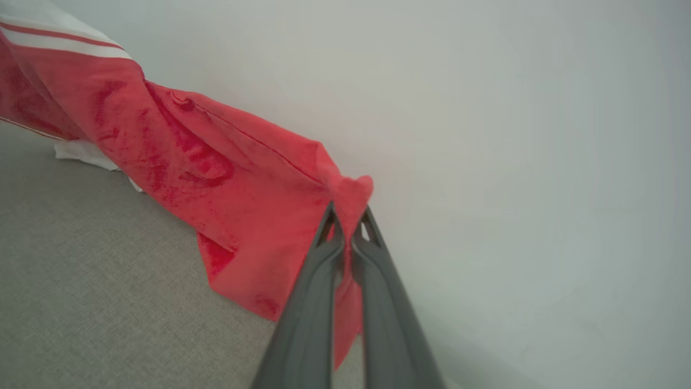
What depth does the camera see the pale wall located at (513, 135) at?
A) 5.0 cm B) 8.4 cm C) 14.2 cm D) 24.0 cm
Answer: D
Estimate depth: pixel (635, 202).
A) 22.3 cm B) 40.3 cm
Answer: A
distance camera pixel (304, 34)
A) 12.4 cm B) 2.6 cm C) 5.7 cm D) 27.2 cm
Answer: D
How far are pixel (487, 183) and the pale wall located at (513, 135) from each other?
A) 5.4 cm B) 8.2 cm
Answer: A
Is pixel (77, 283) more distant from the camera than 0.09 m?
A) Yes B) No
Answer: A
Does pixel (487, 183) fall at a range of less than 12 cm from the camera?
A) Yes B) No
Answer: B
